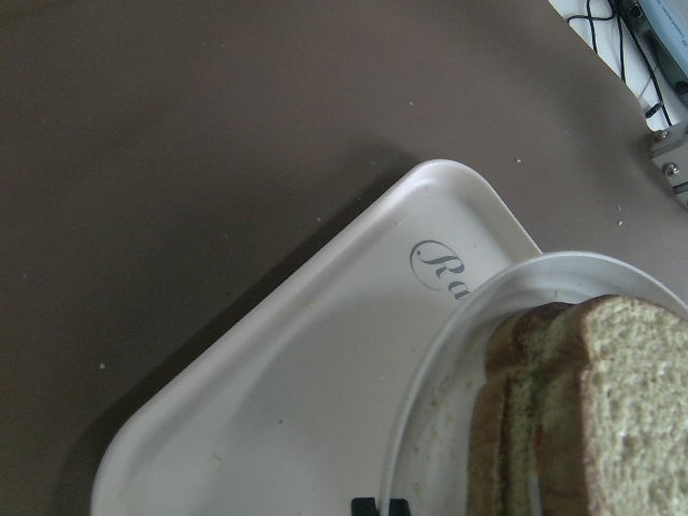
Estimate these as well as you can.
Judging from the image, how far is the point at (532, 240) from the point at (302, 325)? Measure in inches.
They're about 5.8 inches apart.

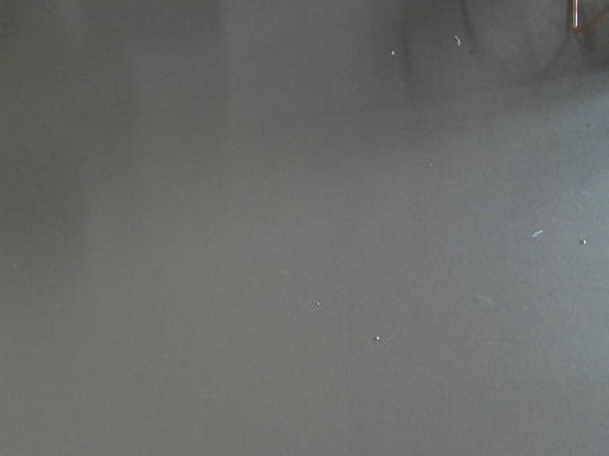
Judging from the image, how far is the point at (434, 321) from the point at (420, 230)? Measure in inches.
They're about 2.3 inches apart.

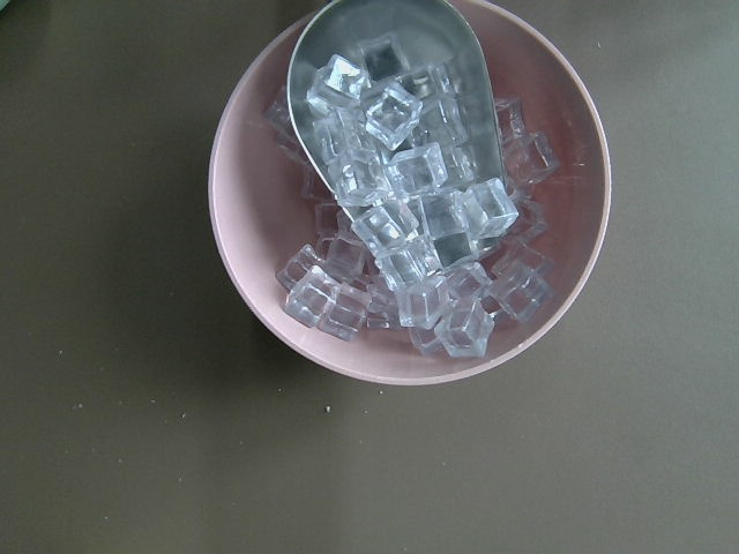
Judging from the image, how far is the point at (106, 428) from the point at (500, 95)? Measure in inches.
They're about 13.3 inches apart.

